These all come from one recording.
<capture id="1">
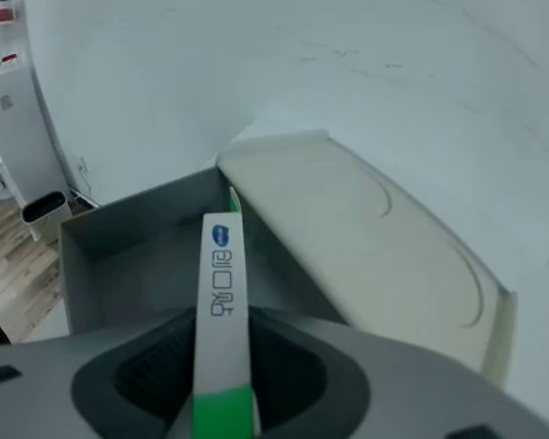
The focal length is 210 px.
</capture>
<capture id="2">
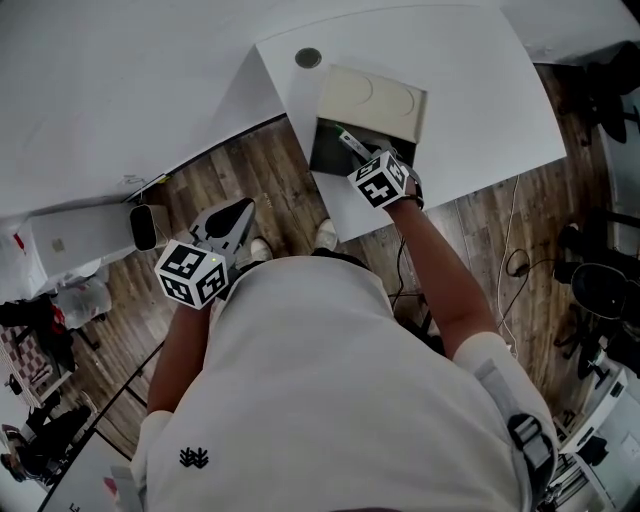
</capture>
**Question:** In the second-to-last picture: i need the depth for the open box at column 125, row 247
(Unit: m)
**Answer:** 0.144

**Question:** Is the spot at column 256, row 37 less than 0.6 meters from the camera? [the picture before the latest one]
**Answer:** Yes

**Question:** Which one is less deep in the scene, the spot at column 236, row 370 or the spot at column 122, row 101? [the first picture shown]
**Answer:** spot at column 236, row 370

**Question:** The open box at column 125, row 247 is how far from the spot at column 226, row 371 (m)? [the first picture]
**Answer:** 0.125

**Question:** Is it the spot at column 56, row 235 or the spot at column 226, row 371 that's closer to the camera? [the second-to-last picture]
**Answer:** spot at column 226, row 371

